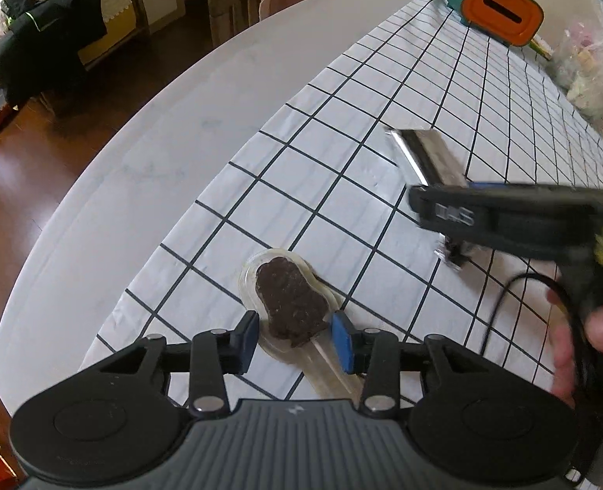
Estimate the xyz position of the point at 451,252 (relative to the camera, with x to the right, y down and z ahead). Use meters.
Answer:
(0.109, 0.005, 0.192)

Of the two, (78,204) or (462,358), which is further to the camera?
(78,204)

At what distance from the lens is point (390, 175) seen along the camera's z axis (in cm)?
22.0

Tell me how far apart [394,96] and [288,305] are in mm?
232

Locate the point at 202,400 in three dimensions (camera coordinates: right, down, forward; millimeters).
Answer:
(-23, 37, 59)

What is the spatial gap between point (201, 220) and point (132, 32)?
1.799 metres

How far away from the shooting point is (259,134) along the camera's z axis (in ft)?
0.718

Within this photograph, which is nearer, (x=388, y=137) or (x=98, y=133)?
(x=388, y=137)

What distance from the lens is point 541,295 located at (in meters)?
0.202

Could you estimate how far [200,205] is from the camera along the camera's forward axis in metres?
0.193

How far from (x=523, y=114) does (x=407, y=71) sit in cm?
20.2

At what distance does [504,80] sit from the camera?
0.327m

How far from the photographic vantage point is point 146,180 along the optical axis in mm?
195

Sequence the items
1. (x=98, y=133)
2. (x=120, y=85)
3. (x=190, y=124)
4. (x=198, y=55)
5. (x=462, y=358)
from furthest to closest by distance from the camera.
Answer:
(x=198, y=55) > (x=120, y=85) > (x=98, y=133) > (x=190, y=124) > (x=462, y=358)

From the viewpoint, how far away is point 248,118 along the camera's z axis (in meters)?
0.225

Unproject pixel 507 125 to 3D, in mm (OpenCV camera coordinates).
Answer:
(262, -152, 278)

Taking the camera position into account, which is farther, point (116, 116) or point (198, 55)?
point (198, 55)

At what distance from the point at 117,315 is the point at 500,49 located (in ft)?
2.340

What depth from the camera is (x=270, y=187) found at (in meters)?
0.203

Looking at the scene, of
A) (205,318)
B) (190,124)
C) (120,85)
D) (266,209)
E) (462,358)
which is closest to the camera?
(462,358)

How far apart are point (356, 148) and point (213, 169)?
114 millimetres

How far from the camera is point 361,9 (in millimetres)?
333

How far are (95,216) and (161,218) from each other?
0.059 metres
